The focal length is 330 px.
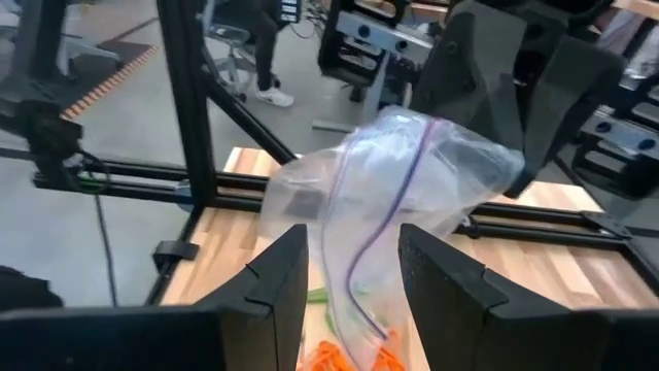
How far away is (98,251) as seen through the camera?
1314 mm

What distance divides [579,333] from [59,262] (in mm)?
1633

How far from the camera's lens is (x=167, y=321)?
0.03 meters

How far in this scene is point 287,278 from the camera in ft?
0.23

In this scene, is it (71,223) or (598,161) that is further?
(71,223)

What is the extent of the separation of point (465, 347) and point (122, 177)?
639 millimetres

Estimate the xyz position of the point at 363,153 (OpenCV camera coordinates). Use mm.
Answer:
(10, -9, 99)

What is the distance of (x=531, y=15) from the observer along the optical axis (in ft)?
0.46

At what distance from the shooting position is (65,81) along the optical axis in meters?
2.28

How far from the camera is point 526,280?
0.51m

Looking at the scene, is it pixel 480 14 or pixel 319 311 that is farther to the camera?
pixel 319 311

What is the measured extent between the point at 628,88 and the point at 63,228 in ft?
5.81

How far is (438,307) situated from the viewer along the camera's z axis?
79mm

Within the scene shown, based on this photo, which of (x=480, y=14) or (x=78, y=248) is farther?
(x=78, y=248)

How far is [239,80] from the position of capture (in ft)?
8.28

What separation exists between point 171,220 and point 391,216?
50.1 cm

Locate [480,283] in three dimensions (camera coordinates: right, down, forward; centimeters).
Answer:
(3.1, 2.1, 6.8)

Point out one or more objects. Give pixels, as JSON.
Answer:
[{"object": "clear zip bag", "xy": [413, 176]}]
